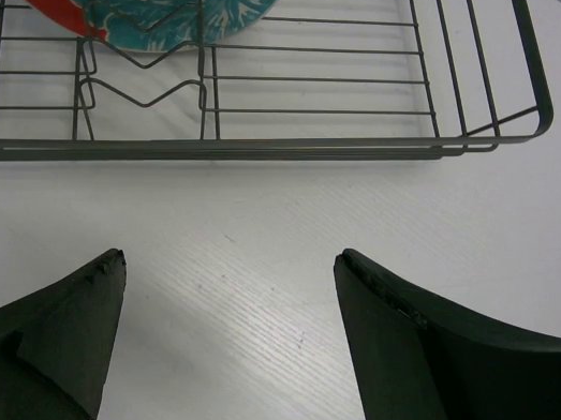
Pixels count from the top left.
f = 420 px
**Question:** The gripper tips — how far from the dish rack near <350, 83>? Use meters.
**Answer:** 0.283 m

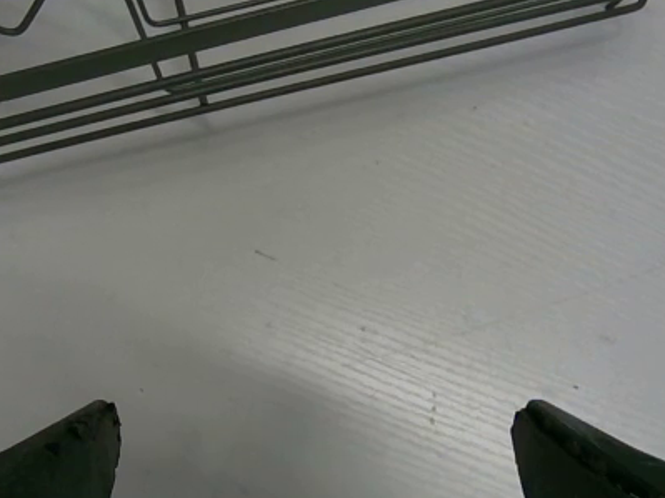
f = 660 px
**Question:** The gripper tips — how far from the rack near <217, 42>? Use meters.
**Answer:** 0.108 m

